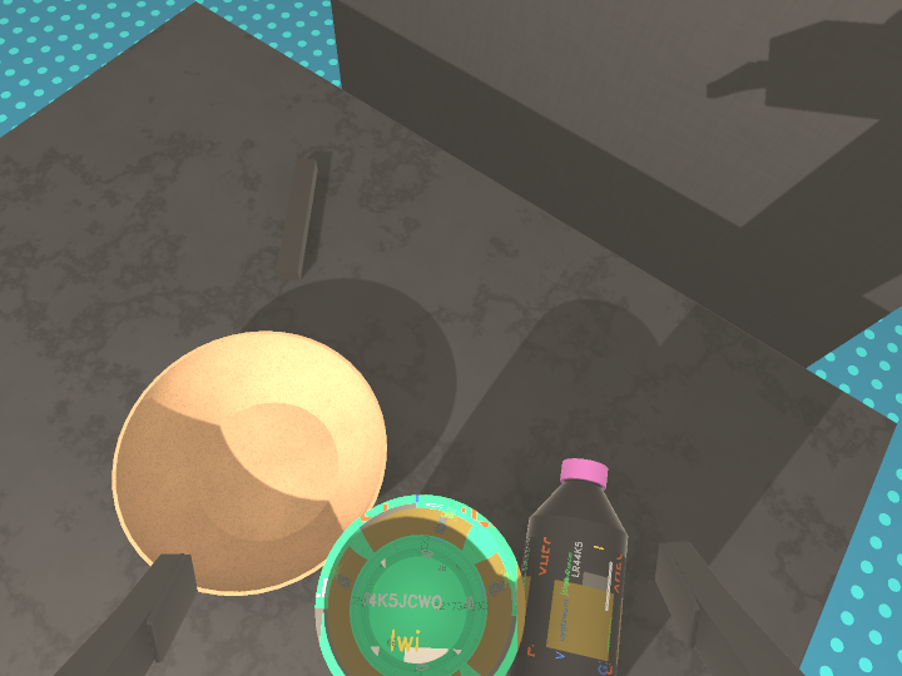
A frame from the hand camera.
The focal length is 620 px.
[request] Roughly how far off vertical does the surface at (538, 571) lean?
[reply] around 37°
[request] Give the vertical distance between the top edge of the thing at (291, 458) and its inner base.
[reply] around 0.05 m
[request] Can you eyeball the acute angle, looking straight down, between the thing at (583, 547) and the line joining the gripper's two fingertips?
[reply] around 77°
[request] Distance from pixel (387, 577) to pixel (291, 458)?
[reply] around 0.10 m
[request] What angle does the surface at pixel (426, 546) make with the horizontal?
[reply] around 78°
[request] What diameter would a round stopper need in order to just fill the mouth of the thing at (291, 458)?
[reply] around 0.16 m
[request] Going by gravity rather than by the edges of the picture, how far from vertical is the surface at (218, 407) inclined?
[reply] around 47°
